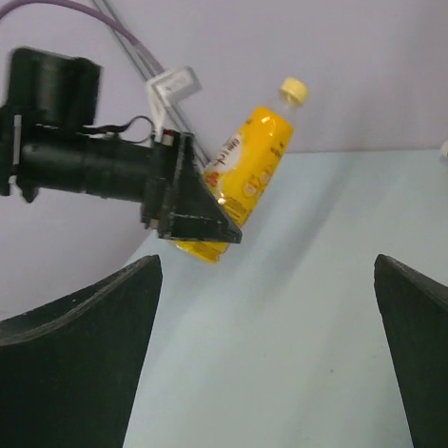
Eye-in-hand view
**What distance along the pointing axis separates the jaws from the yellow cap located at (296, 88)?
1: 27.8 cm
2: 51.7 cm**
1

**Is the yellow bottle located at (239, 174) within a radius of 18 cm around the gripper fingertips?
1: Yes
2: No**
2

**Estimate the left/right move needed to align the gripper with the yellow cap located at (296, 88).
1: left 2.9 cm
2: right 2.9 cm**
2

